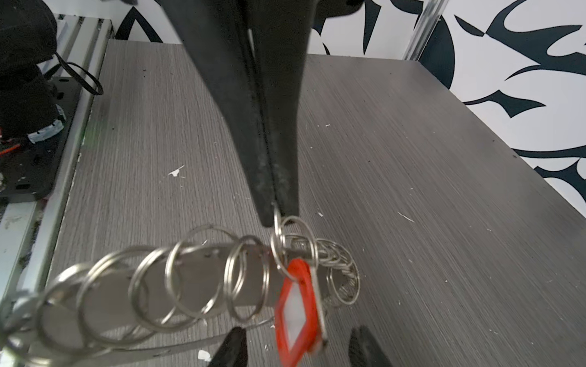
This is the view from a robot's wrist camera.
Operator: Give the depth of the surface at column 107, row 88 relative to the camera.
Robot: Approximately 407 millimeters
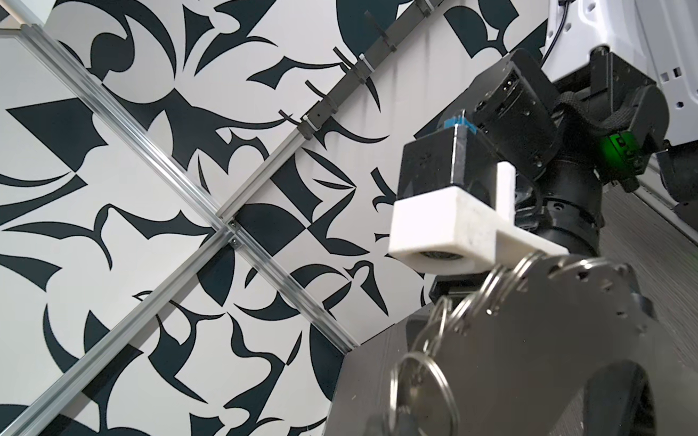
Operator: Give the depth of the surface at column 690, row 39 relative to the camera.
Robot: Approximately 311 millimeters
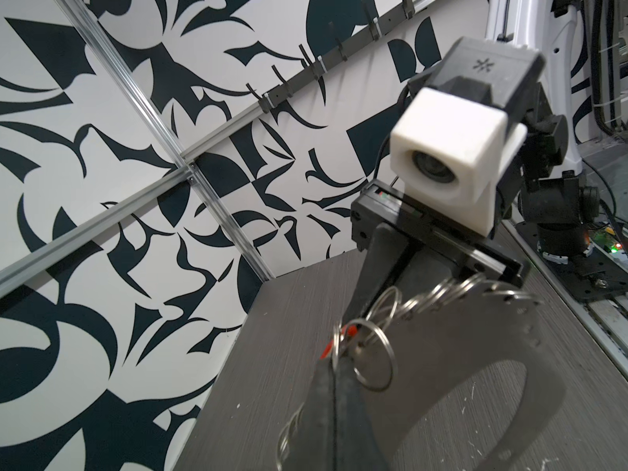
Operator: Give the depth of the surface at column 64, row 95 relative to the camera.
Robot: Approximately 598 millimeters
